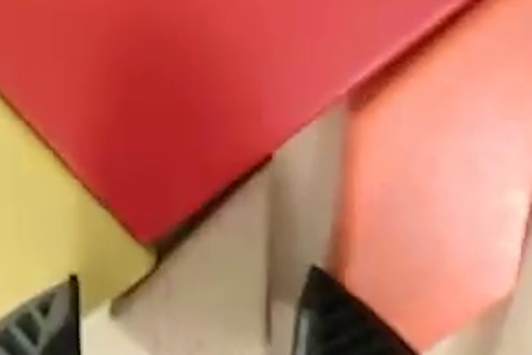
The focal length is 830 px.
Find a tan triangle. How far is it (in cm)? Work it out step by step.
Pixel: (196, 313)
Opposite edges: (114, 308), (265, 307)
Size in the image = √((265 - 114)² + (308 - 307)²) = 151 px
Actual size ≈ 2.3 cm
Depth = focal length · actual size / size in the image = 830 · 2.3 / 151 = 12.6 cm
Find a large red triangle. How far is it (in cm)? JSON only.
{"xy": [167, 24], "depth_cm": 10.2}
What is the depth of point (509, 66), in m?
0.100
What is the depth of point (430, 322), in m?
0.116
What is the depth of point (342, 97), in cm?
10.6
